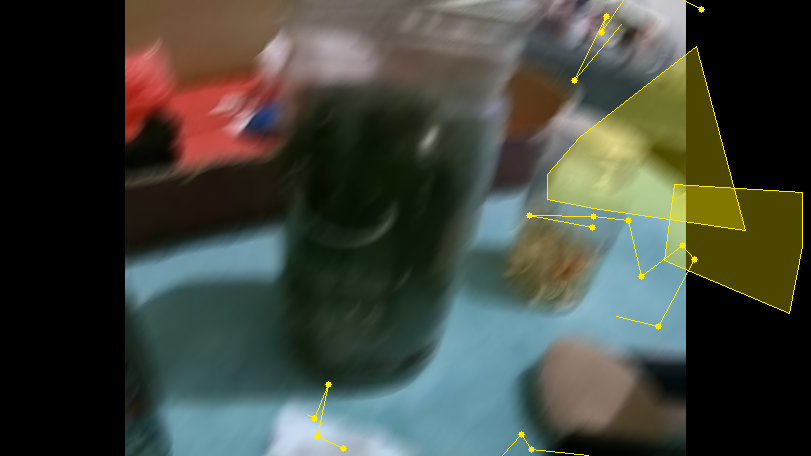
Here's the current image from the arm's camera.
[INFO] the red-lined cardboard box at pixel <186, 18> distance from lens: 34 cm
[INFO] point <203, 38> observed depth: 35 cm
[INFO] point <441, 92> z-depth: 9 cm
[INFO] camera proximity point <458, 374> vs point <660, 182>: Point <458, 374>
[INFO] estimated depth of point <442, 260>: 12 cm
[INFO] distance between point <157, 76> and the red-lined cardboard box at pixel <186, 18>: 9 cm
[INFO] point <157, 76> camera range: 28 cm
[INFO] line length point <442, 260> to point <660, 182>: 36 cm
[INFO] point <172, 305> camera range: 15 cm
